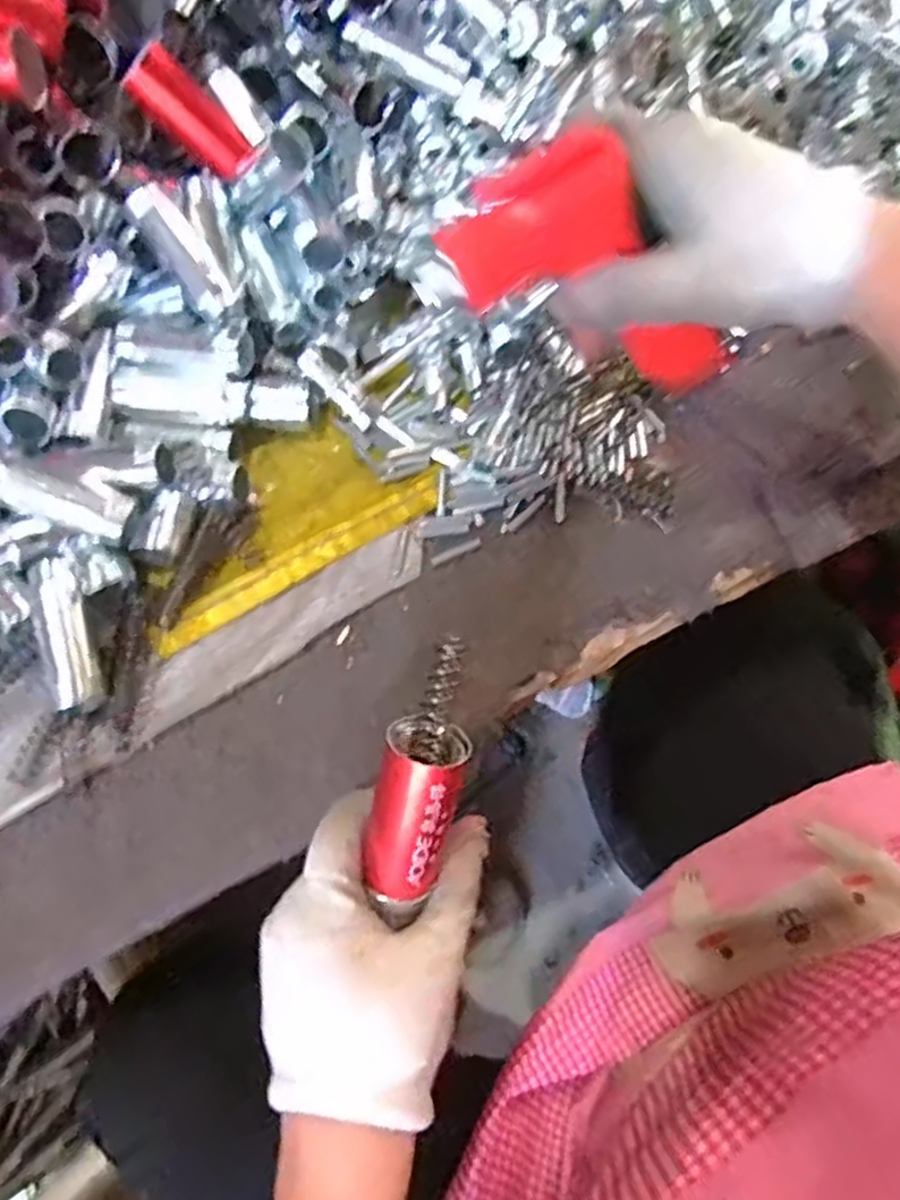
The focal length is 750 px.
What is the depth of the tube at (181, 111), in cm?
38.9
